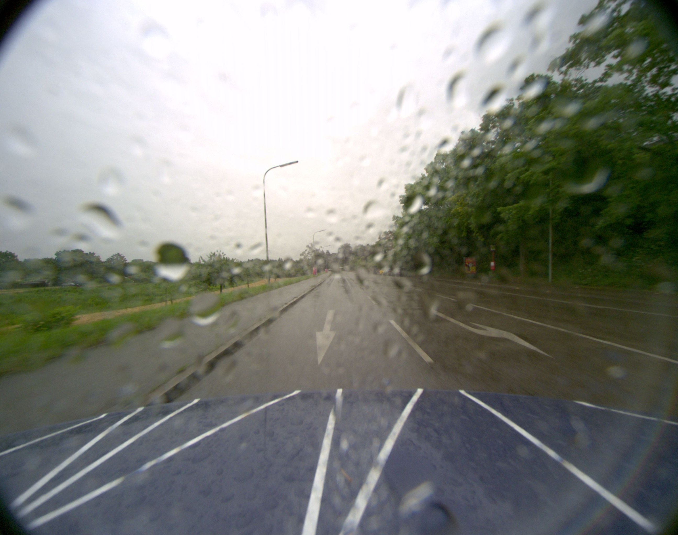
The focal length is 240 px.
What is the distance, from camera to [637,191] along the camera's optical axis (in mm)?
9277

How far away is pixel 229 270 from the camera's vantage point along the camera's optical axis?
1307 inches

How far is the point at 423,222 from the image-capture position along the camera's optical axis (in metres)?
26.2

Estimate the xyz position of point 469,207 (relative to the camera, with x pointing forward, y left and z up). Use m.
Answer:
(19.60, -10.65, 5.17)

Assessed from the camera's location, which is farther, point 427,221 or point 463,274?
point 463,274

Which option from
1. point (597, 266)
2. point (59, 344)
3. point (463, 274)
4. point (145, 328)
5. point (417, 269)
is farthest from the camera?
point (417, 269)

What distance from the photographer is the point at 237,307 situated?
9.39 metres

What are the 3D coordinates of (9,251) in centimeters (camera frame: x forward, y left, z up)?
(7556, 10493, 606)

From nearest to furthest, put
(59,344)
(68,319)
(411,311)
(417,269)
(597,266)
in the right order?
1. (59,344)
2. (411,311)
3. (68,319)
4. (597,266)
5. (417,269)

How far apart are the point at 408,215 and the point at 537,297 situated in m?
19.9

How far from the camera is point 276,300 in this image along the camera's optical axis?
37.8 ft

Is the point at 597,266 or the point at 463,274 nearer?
the point at 597,266

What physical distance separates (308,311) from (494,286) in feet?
50.6

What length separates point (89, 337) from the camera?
4.82 m

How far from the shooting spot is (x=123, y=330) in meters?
5.36

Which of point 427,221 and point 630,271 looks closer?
point 630,271

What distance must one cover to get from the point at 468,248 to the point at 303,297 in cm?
2608

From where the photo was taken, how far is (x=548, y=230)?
18503mm

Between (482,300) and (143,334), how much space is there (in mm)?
11925

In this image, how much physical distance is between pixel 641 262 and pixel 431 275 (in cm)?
2234

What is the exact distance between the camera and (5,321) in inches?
814

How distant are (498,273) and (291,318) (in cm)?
2343

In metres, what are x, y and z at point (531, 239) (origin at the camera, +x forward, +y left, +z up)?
(19.14, -15.34, 2.49)
